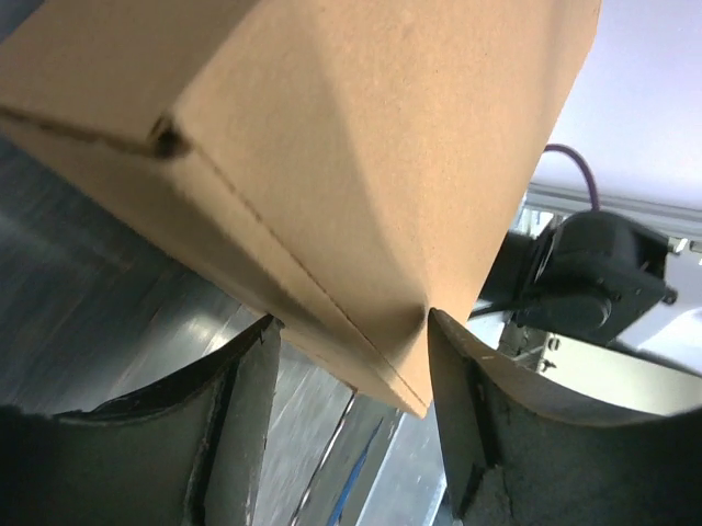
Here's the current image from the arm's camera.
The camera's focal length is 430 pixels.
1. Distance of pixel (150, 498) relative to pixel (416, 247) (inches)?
4
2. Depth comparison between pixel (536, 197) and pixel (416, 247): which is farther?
pixel (536, 197)
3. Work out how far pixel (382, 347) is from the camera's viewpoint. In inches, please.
5
